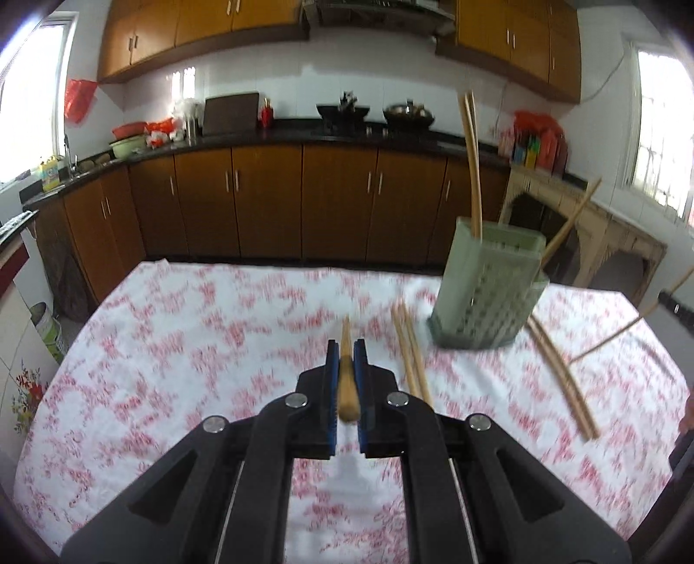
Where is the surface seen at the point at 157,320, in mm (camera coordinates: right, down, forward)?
(-253, 51, 289)

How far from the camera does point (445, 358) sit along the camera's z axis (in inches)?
11.38

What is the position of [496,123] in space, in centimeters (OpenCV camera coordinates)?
(115.1, -122.1, 153.4)

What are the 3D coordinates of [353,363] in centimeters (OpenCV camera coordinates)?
(0.3, 3.6, 11.5)

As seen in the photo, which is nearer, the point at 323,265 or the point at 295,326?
the point at 295,326

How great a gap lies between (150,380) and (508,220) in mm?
1658

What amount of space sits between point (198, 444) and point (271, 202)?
142.2 cm

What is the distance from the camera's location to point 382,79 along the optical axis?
140.5 centimetres

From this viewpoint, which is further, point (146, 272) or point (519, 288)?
point (146, 272)

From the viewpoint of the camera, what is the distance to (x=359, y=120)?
1.322m

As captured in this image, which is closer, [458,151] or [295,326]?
[295,326]

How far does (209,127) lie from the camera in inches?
57.57

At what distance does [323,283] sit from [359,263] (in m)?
1.214

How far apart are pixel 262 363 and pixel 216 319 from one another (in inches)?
3.84

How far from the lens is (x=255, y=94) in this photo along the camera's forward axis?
1399 millimetres

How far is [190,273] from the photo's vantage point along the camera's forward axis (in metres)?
0.383

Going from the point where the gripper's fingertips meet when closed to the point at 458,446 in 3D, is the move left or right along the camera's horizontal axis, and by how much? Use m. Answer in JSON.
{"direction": "right", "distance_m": 0.035}

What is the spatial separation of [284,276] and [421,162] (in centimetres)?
115.1

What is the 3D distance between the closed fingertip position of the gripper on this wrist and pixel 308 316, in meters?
0.206

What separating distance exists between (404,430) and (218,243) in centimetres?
163.6

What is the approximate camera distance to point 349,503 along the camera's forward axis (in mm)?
155

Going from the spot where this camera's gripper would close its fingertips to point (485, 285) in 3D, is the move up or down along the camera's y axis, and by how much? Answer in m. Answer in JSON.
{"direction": "up", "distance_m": 0.033}

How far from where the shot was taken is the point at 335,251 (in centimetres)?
154.4

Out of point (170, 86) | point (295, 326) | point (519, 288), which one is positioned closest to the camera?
point (519, 288)

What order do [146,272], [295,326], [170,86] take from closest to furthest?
[295,326]
[146,272]
[170,86]

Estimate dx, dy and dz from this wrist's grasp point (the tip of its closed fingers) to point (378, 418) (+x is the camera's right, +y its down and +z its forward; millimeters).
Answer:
(10, 9, -53)

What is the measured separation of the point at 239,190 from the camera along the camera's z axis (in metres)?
1.293
